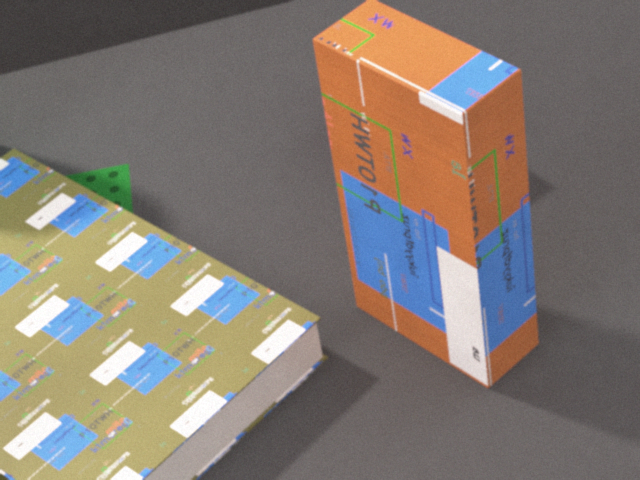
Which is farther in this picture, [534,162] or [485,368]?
[534,162]

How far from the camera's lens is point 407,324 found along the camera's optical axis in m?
0.839

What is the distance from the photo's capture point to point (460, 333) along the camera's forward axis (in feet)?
2.643

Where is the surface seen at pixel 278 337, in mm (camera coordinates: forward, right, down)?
(819, -20, 46)

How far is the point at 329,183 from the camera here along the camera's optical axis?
3.080 feet

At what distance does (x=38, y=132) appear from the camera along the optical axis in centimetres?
100.5

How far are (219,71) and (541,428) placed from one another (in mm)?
337

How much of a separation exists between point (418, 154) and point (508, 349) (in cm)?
12.2

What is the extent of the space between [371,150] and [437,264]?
0.061 meters

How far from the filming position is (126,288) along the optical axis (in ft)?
2.812

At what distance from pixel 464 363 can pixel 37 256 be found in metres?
0.228

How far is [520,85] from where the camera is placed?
2.373ft

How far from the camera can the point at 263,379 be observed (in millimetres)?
812

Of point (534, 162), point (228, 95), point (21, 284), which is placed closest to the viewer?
point (21, 284)

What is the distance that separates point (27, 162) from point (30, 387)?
16.8cm

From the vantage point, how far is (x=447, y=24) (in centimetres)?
102.9

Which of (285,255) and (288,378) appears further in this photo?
(285,255)

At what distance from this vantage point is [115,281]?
862 mm

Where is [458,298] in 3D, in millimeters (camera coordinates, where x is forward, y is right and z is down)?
(789, 63, 27)

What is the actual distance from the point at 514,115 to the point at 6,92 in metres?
0.411

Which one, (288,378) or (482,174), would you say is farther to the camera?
(288,378)

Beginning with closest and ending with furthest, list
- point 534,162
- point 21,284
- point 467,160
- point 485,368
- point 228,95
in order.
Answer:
point 467,160 → point 485,368 → point 21,284 → point 534,162 → point 228,95

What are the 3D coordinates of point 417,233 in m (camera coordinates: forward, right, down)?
(0.782, 0.044, -0.003)
